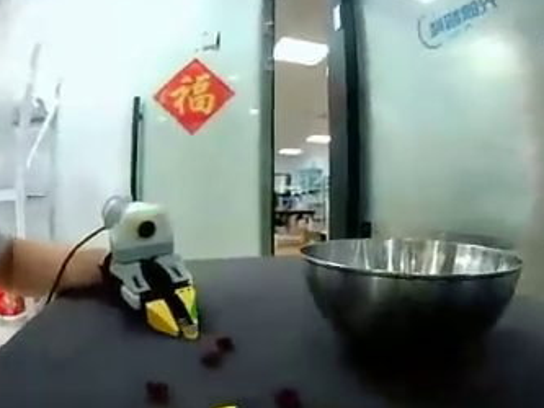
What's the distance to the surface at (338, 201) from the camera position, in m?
1.016 meters

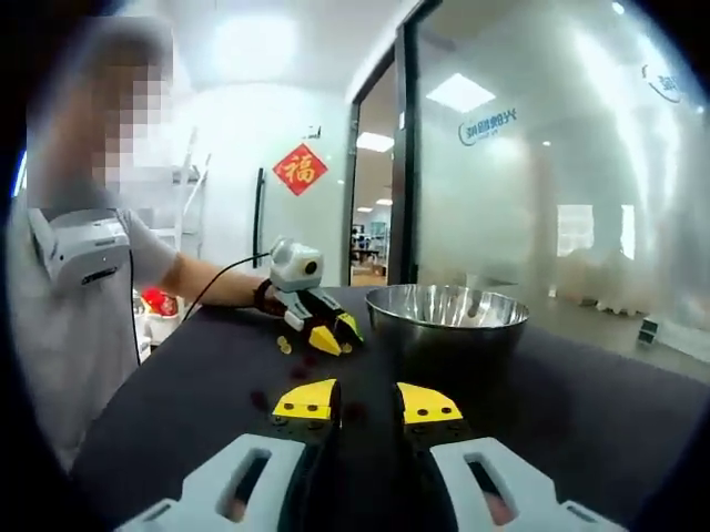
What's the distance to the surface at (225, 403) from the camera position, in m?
0.163 meters

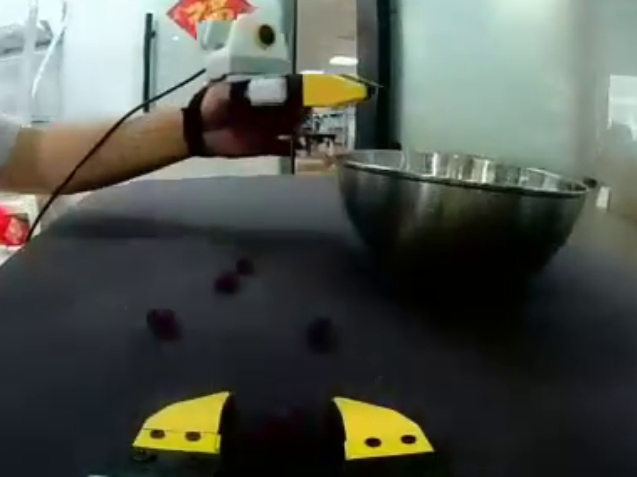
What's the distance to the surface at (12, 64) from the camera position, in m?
1.333 meters

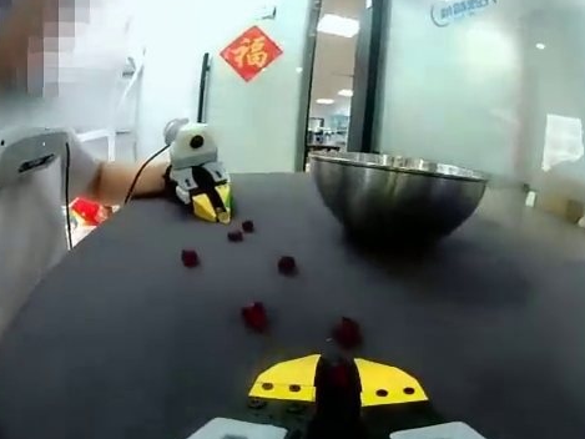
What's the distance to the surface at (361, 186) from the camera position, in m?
0.207 meters

